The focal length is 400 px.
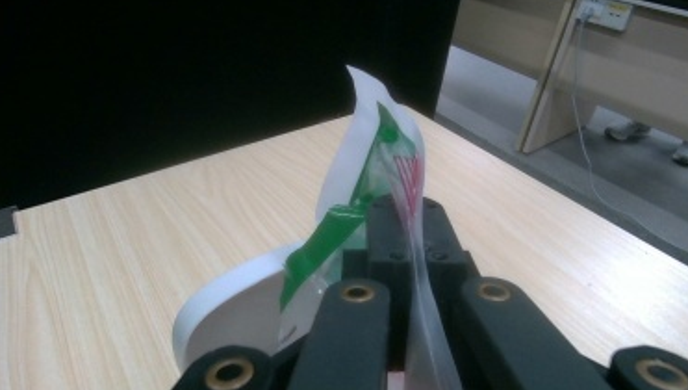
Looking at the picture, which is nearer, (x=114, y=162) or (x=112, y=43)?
(x=112, y=43)

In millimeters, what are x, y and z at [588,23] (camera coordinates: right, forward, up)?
(894, 1428, 627)

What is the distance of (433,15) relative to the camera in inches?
47.95

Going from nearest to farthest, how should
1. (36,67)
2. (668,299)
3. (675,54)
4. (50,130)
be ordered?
(668,299) < (36,67) < (50,130) < (675,54)

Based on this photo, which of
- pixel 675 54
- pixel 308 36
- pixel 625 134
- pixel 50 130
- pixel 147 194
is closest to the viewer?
pixel 147 194

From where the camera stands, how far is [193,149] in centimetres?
84.0

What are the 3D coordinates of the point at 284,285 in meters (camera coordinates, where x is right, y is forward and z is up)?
(-0.021, 0.144, -0.032)

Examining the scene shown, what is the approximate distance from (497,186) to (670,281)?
20.1 cm

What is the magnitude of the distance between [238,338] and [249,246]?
255 millimetres

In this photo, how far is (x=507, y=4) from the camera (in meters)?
1.653

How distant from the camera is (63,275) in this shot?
0.364 meters

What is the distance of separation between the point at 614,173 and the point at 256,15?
5.557 feet

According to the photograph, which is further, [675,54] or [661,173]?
[661,173]

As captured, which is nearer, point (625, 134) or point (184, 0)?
point (184, 0)

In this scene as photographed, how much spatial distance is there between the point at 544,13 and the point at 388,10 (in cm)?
86.9

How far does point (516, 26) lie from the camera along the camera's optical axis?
1.654 meters

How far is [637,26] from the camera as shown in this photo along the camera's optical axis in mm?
1322

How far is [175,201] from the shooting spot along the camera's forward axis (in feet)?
1.475

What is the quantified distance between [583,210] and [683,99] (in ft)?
4.111

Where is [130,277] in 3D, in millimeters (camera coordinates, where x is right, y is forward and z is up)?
(-189, 364, -73)

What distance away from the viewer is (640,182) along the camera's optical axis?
1.702 metres

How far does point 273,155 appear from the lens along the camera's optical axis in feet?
1.736

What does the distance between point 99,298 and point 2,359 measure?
0.226 ft
